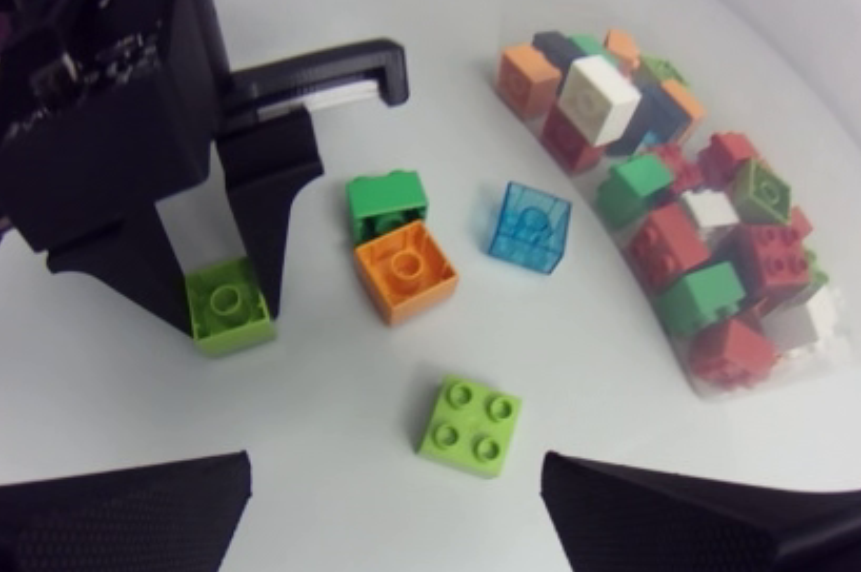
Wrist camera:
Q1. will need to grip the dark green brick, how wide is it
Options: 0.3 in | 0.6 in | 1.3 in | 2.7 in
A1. 1.3 in

